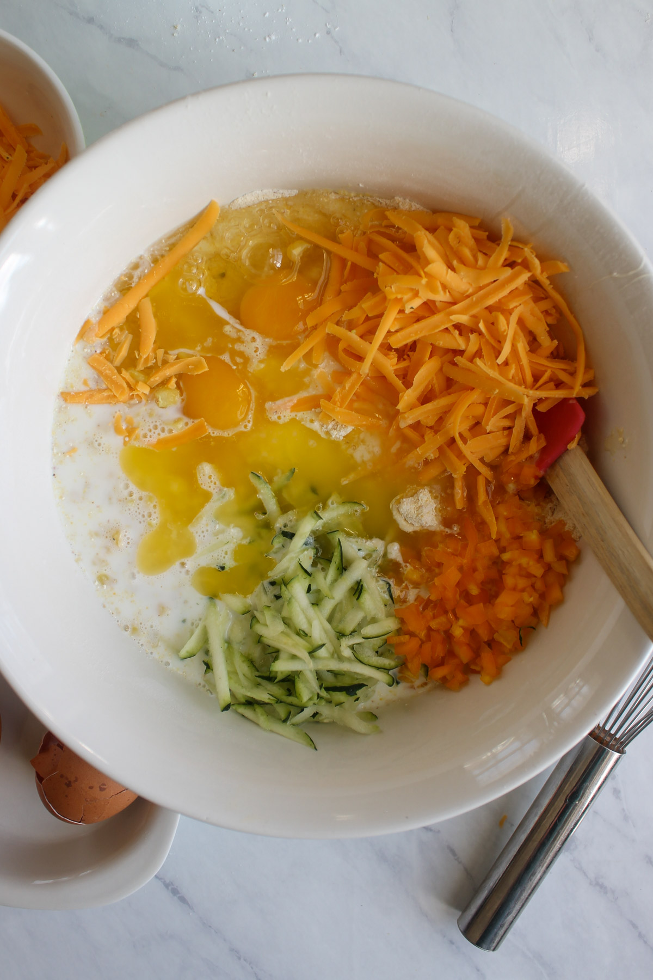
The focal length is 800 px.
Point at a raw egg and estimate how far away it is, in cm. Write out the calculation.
Location: (277, 307)
Opposite edges: (240, 320), (314, 294)
Span in the image = sqrt((314 - 240)**2 + (320 - 294)**2) = 78 px
Real span ~ 3.8 cm
Distance from the camera = focal length * real span / span in the image = 800 * 3.8 / 78 = 39.0 cm
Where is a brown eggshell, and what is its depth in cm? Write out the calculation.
Location: (75, 785)
Opposite edges: (34, 755), (115, 813)
Span in the image = sqrt((115 - 34)**2 + (813 - 755)**2) = 100 px
Real span ~ 5.0 cm
Distance from the camera = focal length * real span / span in the image = 800 * 5.0 / 100 = 40.0 cm
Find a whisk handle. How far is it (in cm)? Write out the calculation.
Location: (536, 843)
Opposite edges: (472, 941), (601, 745)
Span in the image = sqrt((601 - 472)**2 + (941 - 745)**2) = 235 px
Real span ~ 12.1 cm
Distance from the camera = focal length * real span / span in the image = 800 * 12.1 / 235 = 41.2 cm
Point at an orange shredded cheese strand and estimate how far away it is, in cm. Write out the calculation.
Location: (155, 274)
Opposite edges: (90, 339), (219, 208)
Span in the image = sqrt((219 - 90)**2 + (339 - 208)**2) = 184 px
Real span ~ 8.5 cm
Distance from the camera = focal length * real span / span in the image = 800 * 8.5 / 184 = 37.0 cm
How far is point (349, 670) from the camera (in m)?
0.368
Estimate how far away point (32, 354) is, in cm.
35.5
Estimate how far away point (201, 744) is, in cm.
35.5
